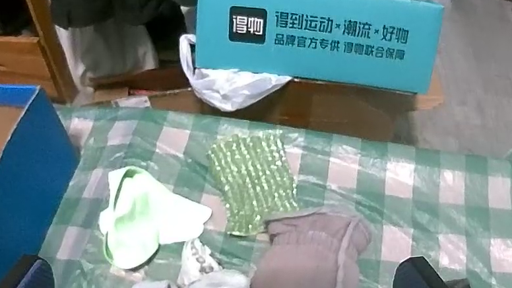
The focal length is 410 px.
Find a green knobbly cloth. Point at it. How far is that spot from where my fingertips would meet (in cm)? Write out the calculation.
Where the fingertips would meet: pixel (228, 258), depth ≈ 12.9 cm
Green knobbly cloth: pixel (250, 168), depth ≈ 39.6 cm
Forward = object depth - fingertip depth = 39.6 - 12.9 = 26.7 cm
Right of the fingertips ≈ 2.4 cm
Down from the fingertips ≈ -1.6 cm
Distance = sqrt(forward^2 + right^2 + down^2) = sqrt(26.7^2 + 2.4^2 + (-1.6)^2) = 26.9 cm
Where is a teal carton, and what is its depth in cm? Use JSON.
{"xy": [254, 24], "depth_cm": 54.0}
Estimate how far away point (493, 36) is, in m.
1.17
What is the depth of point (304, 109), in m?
0.63
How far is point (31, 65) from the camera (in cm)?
92.2
